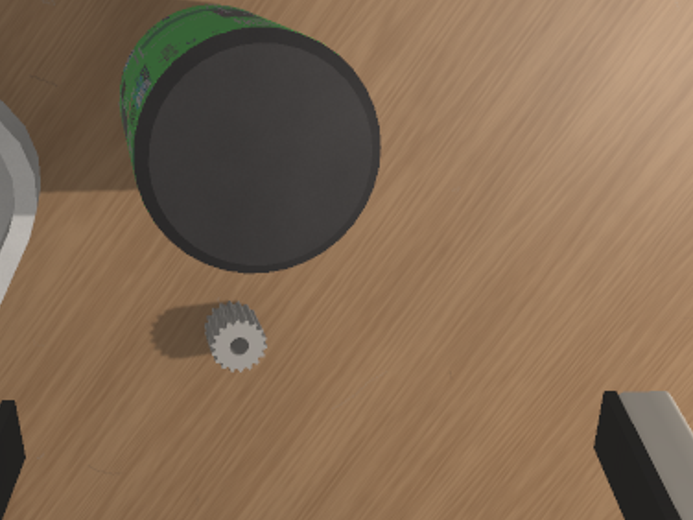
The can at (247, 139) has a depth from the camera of 26.3 centimeters.
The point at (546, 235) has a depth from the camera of 42.7 centimeters.
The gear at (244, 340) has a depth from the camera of 38.9 centimeters.
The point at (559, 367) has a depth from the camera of 45.3 centimeters.
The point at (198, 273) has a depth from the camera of 38.8 centimeters.
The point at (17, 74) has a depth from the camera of 34.3 centimeters.
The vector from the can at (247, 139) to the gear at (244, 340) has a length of 14.5 centimeters.
